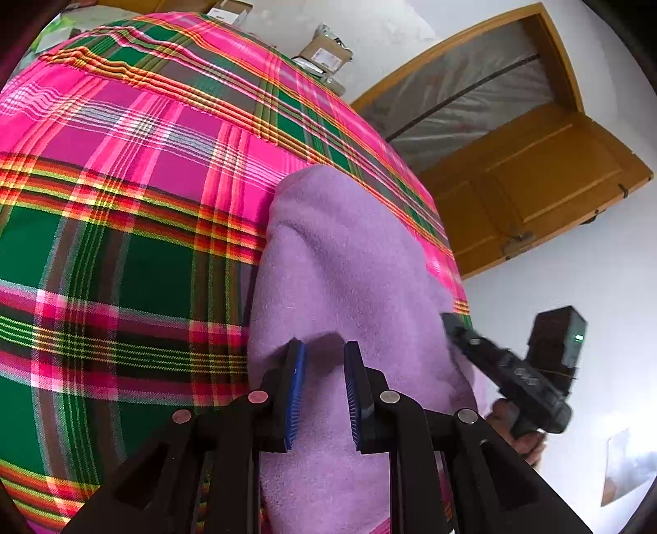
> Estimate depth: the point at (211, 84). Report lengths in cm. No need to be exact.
17 cm, roughly.
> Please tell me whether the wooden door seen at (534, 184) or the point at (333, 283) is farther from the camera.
The wooden door seen at (534, 184) is the more distant one.
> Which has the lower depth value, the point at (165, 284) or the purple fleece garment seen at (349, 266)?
the point at (165, 284)
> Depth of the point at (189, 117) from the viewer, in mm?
The depth is 141 mm.
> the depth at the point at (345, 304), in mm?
Close to 145 mm.
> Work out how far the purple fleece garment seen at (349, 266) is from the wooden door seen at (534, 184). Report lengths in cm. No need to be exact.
I get 145 cm.
